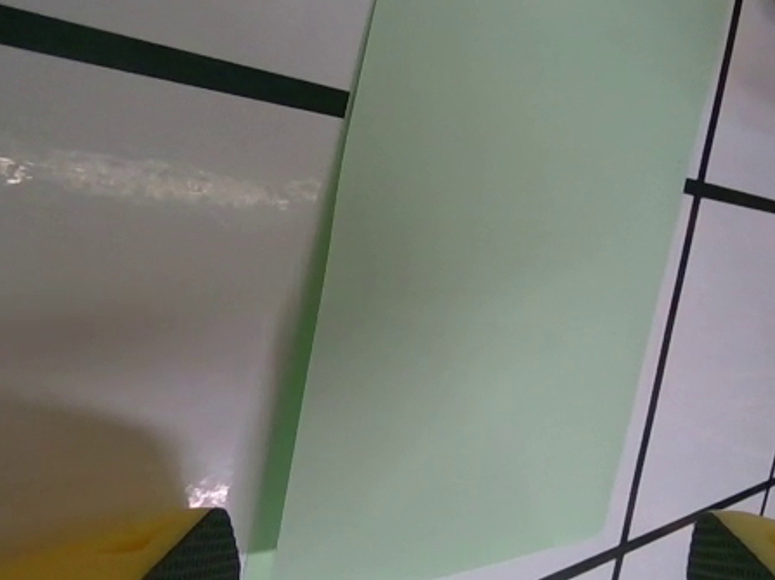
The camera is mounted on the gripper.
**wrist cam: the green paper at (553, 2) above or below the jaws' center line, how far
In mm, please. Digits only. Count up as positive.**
64

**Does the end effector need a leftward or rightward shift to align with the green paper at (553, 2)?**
right

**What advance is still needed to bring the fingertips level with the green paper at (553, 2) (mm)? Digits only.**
66

